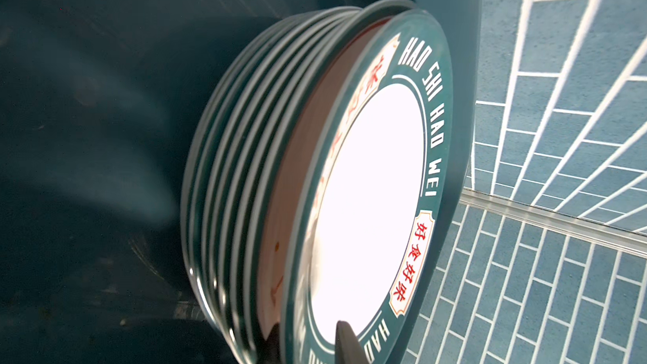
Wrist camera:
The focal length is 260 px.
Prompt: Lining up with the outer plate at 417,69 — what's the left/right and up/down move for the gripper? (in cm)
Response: right: 5.5 cm; up: 7.6 cm

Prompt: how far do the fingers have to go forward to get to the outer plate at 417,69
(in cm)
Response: 7.5 cm

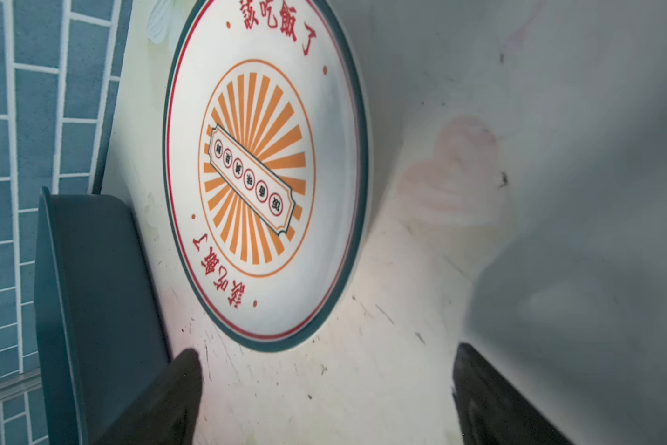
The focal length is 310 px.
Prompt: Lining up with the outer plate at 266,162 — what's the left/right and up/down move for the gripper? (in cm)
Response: left: 2.8 cm; up: 2.0 cm

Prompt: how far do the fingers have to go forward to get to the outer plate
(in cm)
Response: 9.5 cm

